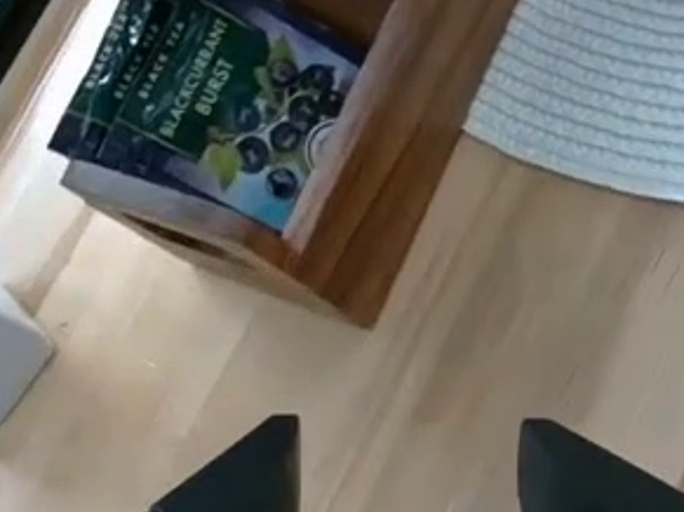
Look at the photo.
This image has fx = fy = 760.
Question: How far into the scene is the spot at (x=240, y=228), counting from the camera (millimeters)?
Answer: The spot at (x=240, y=228) sits about 194 millimeters away.

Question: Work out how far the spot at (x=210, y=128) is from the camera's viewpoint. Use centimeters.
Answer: About 21.7 centimeters.

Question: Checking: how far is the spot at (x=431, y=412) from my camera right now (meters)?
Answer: Close to 0.213 meters.

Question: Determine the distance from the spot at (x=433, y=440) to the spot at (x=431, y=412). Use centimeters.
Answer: I get 0.8 centimeters.

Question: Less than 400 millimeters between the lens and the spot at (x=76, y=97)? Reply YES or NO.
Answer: YES

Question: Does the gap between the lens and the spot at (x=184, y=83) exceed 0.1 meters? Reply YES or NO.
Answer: YES

